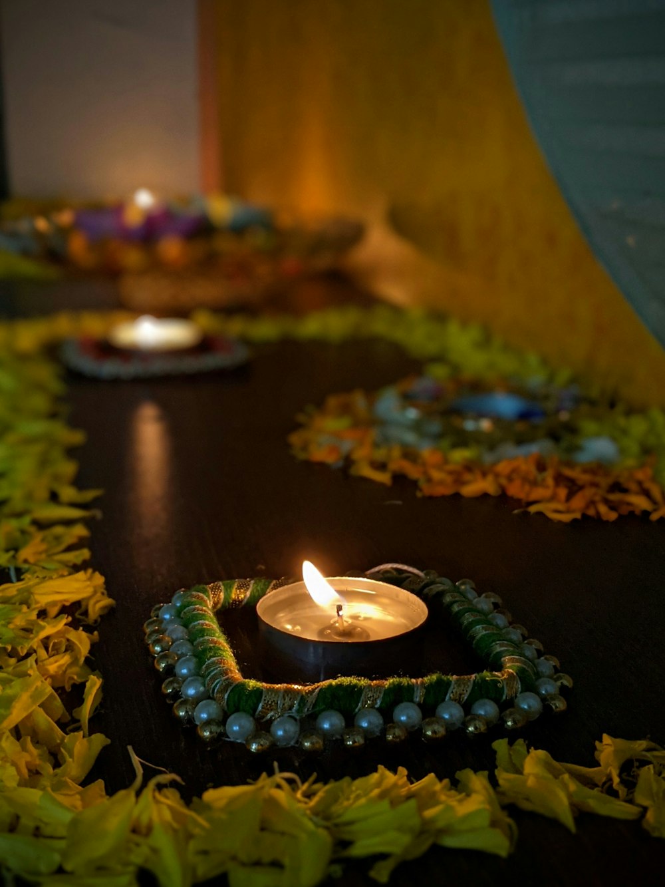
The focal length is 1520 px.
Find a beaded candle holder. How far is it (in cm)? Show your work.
Location: (342, 695)
Endpoints: (158, 671), (569, 678)
Size in pixels = √((569 − 158)² + (678 − 671)²) = 411 px
Real size ≈ 8.9 cm
Depth = focal length × real size ÷ size in pixels = 1520 × 8.9 ÷ 411 = 32.9 cm
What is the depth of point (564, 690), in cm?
34.1
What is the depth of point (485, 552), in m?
0.420
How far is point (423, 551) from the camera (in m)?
0.420
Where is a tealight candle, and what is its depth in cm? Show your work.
Location: (340, 621)
Endpoints: (260, 619), (421, 623)
Size in pixels = √((421 − 260)² + (623 − 619)²) = 161 px
Real size ≈ 3.7 cm
Depth = focal length × real size ÷ size in pixels = 1520 × 3.7 ÷ 161 = 34.9 cm
